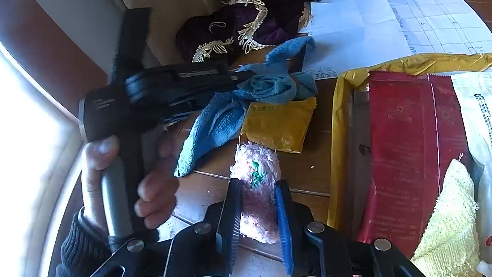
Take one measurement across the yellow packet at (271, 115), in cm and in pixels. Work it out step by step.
Actual size ~ 6.7 cm
Endpoints: (248, 108), (308, 128)
Apparent size = sqrt((308 - 248)**2 + (128 - 108)**2) = 63 px
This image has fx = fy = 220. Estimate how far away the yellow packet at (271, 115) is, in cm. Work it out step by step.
Depth = focal length * actual size / apparent size = 220 * 6.7 / 63 = 23.4 cm
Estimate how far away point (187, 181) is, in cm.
27.3
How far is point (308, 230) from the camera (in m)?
0.07
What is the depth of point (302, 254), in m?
0.07
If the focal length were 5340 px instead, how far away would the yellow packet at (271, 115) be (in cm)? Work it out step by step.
Depth = focal length * actual size / apparent size = 5340 * 6.7 / 63 = 567.9 cm
